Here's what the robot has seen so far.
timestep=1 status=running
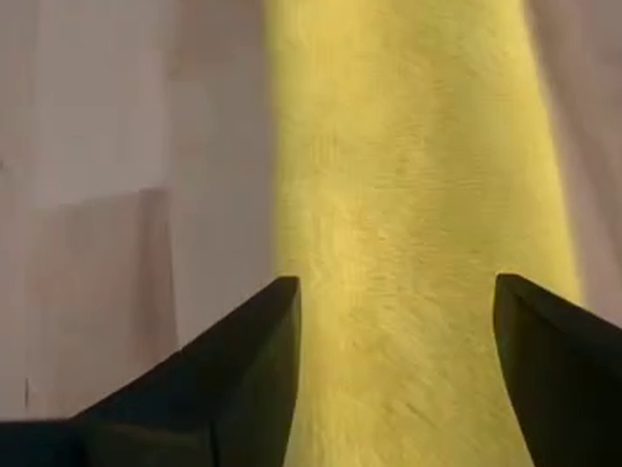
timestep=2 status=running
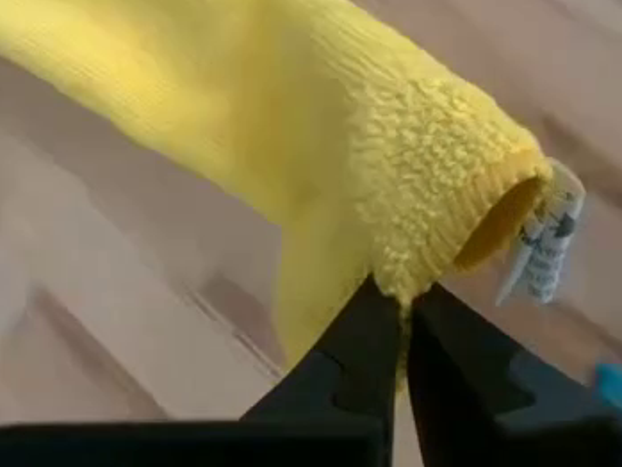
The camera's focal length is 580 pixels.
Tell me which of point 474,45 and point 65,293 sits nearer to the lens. point 474,45
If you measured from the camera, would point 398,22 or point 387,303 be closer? point 387,303
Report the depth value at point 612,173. 7.3 inches
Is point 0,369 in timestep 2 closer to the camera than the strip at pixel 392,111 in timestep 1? no
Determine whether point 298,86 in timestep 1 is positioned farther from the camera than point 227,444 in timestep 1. yes
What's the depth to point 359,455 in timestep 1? 5.8 inches
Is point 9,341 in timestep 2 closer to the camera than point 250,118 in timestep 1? no
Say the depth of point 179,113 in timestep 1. 7.4 inches
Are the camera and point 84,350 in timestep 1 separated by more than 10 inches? no
